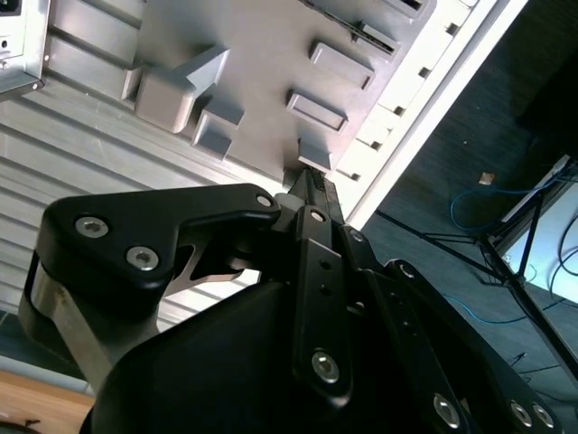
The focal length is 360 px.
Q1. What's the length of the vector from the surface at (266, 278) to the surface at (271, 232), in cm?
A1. 1.5

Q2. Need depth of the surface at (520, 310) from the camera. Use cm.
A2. 162.6

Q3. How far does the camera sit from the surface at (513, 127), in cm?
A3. 119.0

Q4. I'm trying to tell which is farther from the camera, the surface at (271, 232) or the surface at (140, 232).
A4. surface at (271, 232)

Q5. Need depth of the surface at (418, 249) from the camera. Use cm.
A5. 146.5

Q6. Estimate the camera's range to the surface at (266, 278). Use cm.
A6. 11.5

